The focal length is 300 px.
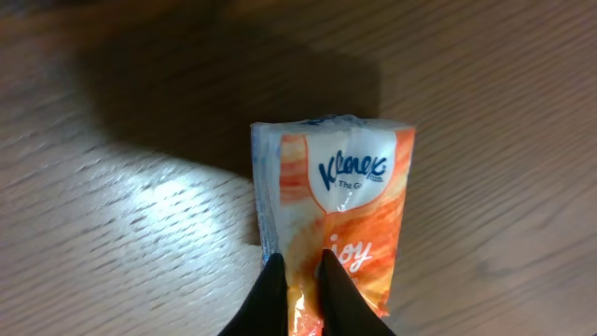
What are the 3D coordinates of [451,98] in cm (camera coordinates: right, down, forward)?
(6.5, -2.8, 12.5)

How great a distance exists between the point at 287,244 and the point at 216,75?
5.4 cm

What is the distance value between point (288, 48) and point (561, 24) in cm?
11.9

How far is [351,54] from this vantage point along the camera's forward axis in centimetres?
10.3

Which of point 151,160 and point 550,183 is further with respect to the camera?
point 550,183

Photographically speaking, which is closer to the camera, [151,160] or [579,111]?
[151,160]

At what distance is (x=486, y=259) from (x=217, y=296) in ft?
0.555

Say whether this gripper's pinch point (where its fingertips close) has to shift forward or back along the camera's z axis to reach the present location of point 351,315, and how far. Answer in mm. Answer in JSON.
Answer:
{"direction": "back", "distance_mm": 36}

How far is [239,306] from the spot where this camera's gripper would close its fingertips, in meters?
0.061

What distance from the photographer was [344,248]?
9.3 centimetres

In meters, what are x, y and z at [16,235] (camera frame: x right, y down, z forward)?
(-0.088, 0.022, 0.095)

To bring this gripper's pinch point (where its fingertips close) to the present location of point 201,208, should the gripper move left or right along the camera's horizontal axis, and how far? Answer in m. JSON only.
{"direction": "left", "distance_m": 0.035}

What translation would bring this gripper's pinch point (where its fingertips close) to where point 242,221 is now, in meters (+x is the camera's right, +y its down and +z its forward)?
(-0.021, -0.013, 0.025)

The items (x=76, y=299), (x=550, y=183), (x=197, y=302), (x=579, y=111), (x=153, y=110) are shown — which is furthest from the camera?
(x=550, y=183)

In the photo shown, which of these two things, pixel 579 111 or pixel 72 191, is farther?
pixel 579 111

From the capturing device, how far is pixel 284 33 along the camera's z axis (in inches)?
3.65

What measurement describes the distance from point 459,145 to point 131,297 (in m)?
0.155

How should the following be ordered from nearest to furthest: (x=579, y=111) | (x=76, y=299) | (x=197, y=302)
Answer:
(x=76, y=299) → (x=197, y=302) → (x=579, y=111)

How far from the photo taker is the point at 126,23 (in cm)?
7.9

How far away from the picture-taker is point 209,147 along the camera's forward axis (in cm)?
10.1

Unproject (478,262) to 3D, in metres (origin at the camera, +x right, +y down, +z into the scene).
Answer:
(0.117, 0.062, 0.193)

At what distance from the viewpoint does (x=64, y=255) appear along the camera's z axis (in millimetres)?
102

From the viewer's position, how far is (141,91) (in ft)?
0.287

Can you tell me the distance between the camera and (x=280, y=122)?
105 millimetres

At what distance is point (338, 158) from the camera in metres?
0.083

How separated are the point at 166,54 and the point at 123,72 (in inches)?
0.50

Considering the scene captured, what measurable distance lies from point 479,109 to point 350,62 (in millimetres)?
70
